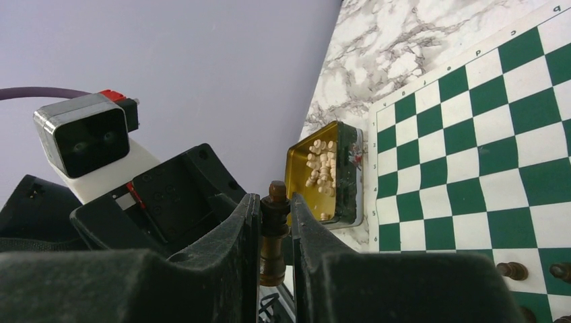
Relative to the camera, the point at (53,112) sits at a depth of 168 mm.
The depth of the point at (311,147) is 554 mm.
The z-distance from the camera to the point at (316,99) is 680 mm.
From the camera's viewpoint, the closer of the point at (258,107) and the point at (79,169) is the point at (79,169).
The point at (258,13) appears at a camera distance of 671 mm.
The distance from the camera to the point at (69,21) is 539 mm.
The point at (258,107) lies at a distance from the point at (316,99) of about 142 mm.
